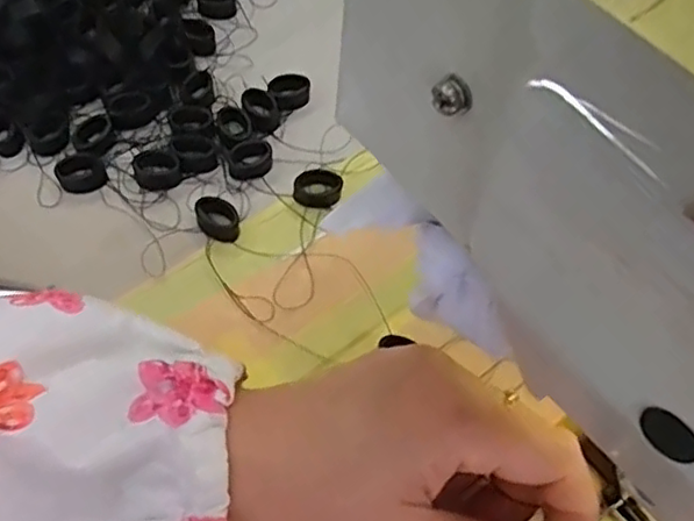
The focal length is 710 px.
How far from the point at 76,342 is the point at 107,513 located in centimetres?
5.1

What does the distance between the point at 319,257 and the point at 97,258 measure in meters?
0.091

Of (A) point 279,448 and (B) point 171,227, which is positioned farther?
(B) point 171,227

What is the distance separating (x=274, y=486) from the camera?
0.200 meters

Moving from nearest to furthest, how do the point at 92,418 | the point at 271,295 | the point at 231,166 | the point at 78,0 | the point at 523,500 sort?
the point at 92,418
the point at 523,500
the point at 271,295
the point at 231,166
the point at 78,0

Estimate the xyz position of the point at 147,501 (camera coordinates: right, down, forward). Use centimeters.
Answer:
(-5.5, 6.6, 19.1)

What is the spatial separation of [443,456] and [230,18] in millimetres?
267

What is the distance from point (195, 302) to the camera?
282 millimetres

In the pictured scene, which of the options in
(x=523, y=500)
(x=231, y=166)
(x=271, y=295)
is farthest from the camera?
(x=231, y=166)

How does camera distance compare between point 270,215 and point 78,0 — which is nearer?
point 270,215

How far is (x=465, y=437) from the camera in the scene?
0.648ft

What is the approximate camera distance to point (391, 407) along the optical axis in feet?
0.659

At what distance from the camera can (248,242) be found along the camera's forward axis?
11.66 inches

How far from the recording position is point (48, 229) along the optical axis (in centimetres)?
29.3

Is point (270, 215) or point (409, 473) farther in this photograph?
point (270, 215)

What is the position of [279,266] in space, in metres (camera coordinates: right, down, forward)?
(-0.028, 0.003, 0.291)

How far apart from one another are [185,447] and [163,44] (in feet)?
0.725

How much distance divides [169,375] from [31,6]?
228 mm

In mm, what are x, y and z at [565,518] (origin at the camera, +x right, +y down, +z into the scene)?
(66, 77, 216)

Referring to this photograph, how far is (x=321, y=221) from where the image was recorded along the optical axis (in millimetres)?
304

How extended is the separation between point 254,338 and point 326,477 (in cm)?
8.6

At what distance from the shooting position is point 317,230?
301mm

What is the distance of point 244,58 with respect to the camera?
353mm
